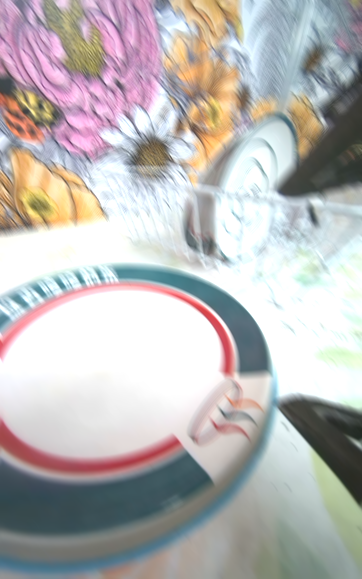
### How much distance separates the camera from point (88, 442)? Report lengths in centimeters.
About 11.1 cm.

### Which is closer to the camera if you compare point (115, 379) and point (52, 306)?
Point (115, 379).

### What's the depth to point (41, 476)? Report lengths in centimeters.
About 9.1 cm.

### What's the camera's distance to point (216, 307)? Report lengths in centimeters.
About 18.0 cm.

